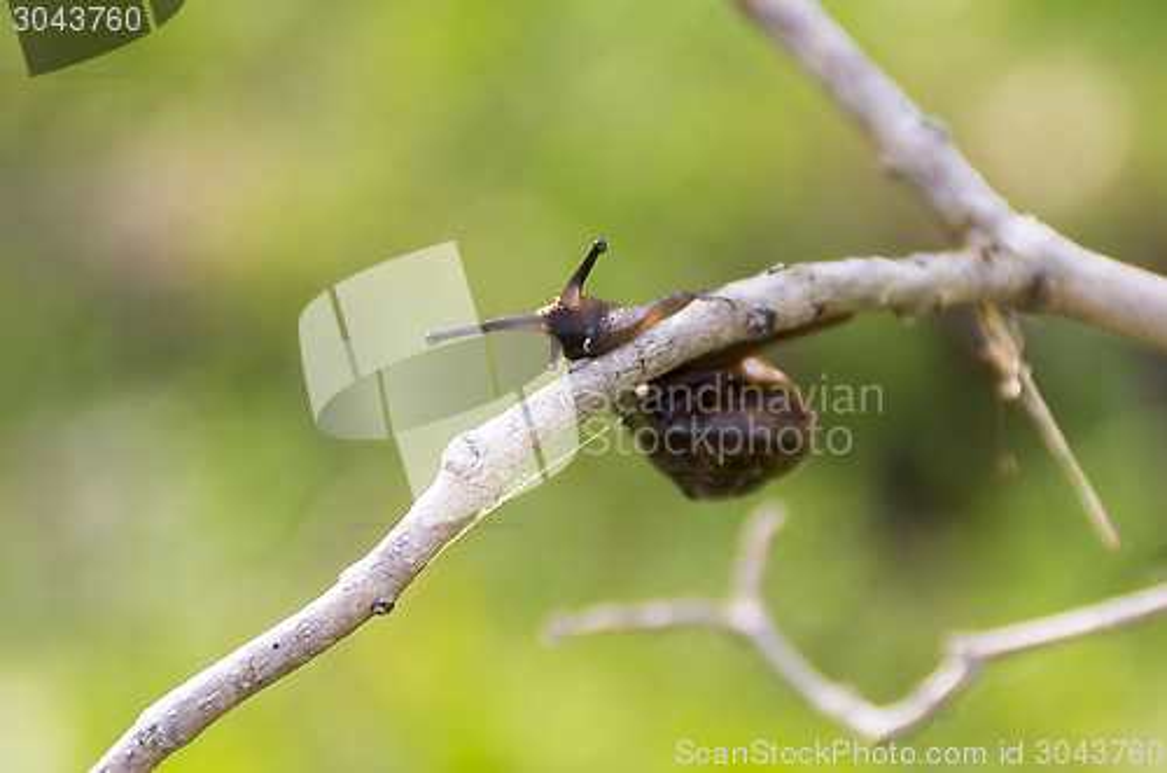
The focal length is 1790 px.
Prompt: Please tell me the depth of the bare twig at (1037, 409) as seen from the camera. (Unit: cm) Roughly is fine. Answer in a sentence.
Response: The bare twig at (1037, 409) lies at roughly 18 cm from the camera.

